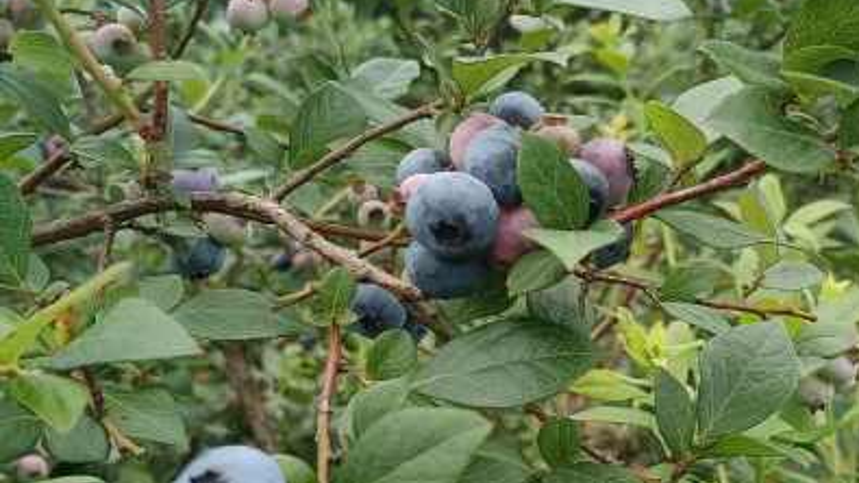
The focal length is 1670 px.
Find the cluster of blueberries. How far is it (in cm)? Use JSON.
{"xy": [490, 194], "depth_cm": 28.6}
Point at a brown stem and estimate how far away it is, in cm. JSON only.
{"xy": [327, 410], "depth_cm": 26.3}
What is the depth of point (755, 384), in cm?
31.1
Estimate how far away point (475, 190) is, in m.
0.28
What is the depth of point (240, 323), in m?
0.34
